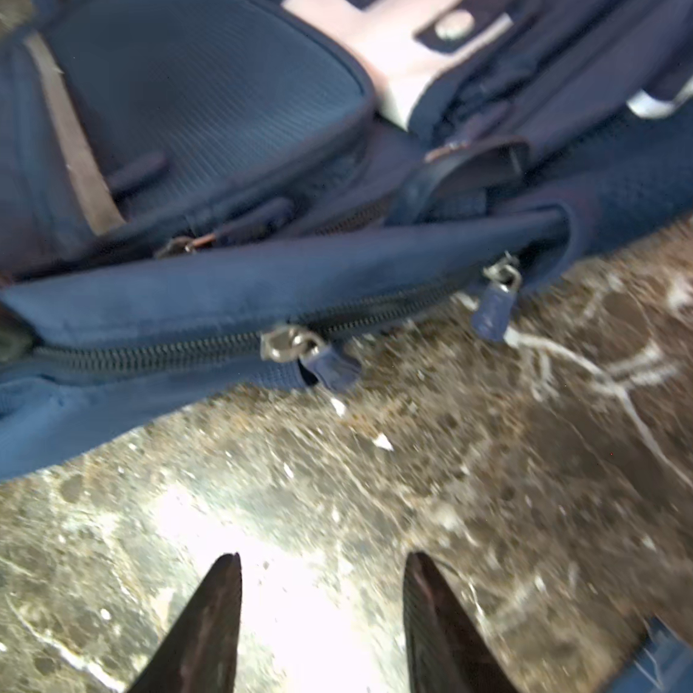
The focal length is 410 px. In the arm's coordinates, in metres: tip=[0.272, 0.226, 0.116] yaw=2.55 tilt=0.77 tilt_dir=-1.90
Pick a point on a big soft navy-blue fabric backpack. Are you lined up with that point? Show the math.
Big soft navy-blue fabric backpack: pixel (247, 155)
Going straight down, the gripper lands at: (373, 516)
Error right in the image ≈ -0.048 m
Error up in the image ≈ 0.152 m
Image right, in the arm's axes = (cos(yaw), sin(yaw)) = (cos(2.55), sin(2.55)) = (-0.830, 0.558)
Image up, in the arm's axes = (-sin(yaw), cos(yaw)) = (-0.558, -0.830)
Move = error right · image right + error up · image up = -0.048 · (-0.830, 0.558) + 0.152 · (-0.558, -0.830) = (-0.045, -0.153) m
New position = tip + move = (0.272, 0.226) + (-0.045, -0.153) = (0.227, 0.073) m
Length of the move = √((-0.045)² + (-0.153)²) = 0.159 m
Lined up (within 0.02 m)? 0.159 ≥ 0.02, so no
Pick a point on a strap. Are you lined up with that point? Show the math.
Strap: pixel (90, 185)
Going straight down, the gripper lands at: (373, 516)
Error right in the image ≈ -0.127 m
Error up in the image ≈ 0.145 m
Image right, in the arm's axes = (cos(yaw), sin(yaw)) = (cos(2.55), sin(2.55)) = (-0.830, 0.558)
Image up, in the arm's axes = (-sin(yaw), cos(yaw)) = (-0.558, -0.830)
Move = error right · image right + error up · image up = -0.127 · (-0.830, 0.558) + 0.145 · (-0.558, -0.830) = (0.024, -0.191) m
New position = tip + move = (0.272, 0.226) + (0.024, -0.191) = (0.296, 0.035) m
Length of the move = √(0.024² + (-0.191)²) = 0.193 m
Lined up (within 0.02 m)? 0.193 ≥ 0.02, so no
